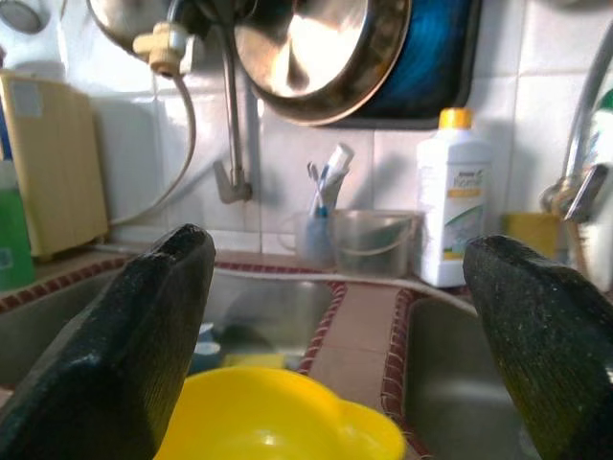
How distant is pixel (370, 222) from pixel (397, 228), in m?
They're about 0.034 m apart.
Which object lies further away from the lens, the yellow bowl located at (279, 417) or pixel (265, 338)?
Pixel (265, 338) is the farther one.
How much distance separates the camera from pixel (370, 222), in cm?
Its depth is about 48.6 cm.
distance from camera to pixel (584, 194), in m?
0.443 m.
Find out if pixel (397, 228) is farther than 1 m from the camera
No
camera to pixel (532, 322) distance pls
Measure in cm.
The camera is 7.3 cm from pixel (532, 322).
